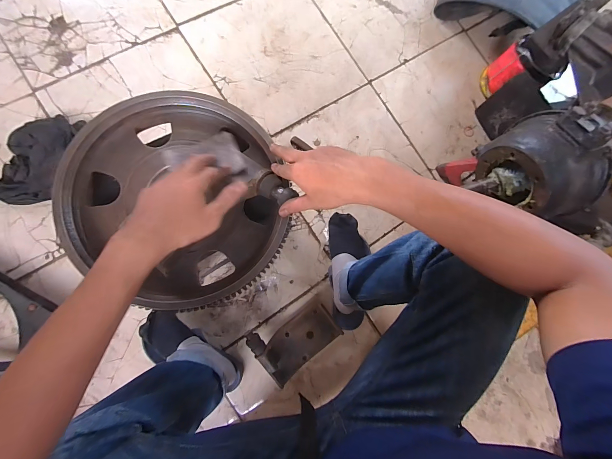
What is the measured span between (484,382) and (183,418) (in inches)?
16.84

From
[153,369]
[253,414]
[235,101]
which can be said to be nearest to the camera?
[153,369]

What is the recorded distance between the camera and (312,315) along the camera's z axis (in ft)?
2.346

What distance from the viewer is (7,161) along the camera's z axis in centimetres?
67.2

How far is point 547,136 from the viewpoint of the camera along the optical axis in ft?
1.529

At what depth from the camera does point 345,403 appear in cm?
43.7

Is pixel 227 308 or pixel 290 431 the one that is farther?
pixel 227 308

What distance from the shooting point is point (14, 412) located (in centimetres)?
20.3

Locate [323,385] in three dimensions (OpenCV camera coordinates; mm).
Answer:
(43, 392, 713)

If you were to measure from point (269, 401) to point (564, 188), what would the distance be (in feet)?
2.393

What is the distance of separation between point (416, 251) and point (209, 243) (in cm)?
30.7

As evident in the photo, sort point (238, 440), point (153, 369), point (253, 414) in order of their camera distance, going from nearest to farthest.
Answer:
point (238, 440) → point (153, 369) → point (253, 414)

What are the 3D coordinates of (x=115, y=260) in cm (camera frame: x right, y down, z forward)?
(-17.6, 2.8, 26.3)

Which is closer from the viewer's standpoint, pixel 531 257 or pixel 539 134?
pixel 531 257

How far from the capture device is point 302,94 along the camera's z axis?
81.7 centimetres

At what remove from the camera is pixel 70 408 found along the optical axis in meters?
0.232

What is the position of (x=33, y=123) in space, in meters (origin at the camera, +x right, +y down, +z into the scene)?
(-0.665, -0.257, 0.691)

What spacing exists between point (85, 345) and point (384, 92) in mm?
922

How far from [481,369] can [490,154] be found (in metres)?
0.390

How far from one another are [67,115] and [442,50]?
3.640ft

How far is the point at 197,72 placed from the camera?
0.779 meters

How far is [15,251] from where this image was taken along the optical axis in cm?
64.7

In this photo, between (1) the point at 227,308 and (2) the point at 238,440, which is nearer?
(2) the point at 238,440
